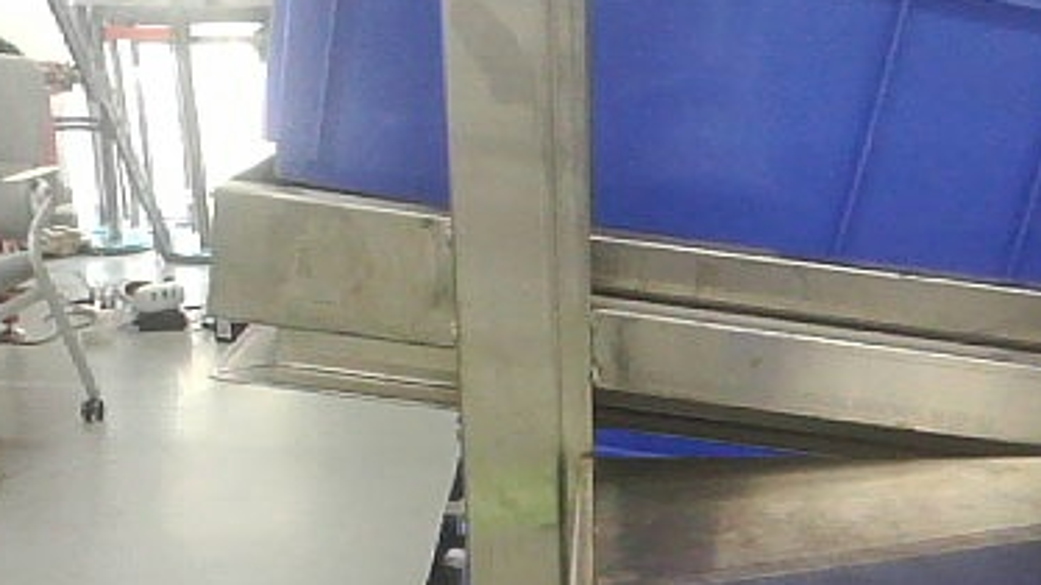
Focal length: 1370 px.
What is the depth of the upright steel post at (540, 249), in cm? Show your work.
Physical size ≈ 6.1 cm
Opposite edges: (454, 251), (587, 249)
Size in pixels = √((587 - 454)² + (251 - 249)²) = 133 px
Distance = focal length × physical size / size in pixels = 1370 × 6.1 / 133 = 62.8 cm
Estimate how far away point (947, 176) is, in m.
0.728
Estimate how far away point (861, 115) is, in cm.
71.6
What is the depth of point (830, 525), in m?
0.568
